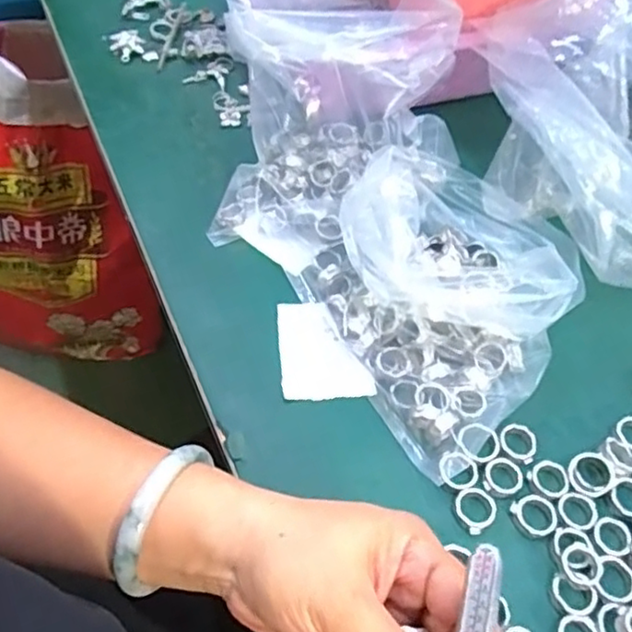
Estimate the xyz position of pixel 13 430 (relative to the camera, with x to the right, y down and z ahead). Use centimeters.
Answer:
(-13.4, 5.1, 28.4)

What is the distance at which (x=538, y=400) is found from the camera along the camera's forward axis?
39.7cm

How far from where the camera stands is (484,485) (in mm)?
353

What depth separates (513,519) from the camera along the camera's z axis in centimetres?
34.5

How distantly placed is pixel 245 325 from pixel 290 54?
0.554 ft

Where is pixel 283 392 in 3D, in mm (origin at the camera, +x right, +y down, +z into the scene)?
(-19, 45, 379)

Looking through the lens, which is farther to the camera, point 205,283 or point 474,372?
point 205,283

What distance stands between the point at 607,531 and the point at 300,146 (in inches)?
12.82

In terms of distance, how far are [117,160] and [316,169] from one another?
6.14 inches

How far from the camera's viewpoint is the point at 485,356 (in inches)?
15.39

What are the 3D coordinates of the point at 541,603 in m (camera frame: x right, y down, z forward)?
(0.113, 0.144, 0.319)

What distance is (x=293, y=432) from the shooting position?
36.8 centimetres

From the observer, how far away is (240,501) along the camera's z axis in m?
0.265

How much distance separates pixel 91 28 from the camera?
58.9 cm

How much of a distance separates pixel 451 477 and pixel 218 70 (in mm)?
407

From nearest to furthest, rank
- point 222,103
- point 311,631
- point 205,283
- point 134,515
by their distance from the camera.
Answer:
point 311,631 < point 134,515 < point 205,283 < point 222,103

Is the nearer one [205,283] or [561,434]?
[561,434]

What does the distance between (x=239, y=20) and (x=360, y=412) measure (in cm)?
24.9

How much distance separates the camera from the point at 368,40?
1.240 ft

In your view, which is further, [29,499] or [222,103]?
[222,103]

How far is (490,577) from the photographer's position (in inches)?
8.88

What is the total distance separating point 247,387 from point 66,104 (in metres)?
0.669

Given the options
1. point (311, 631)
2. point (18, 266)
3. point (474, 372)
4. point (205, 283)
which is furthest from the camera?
point (18, 266)
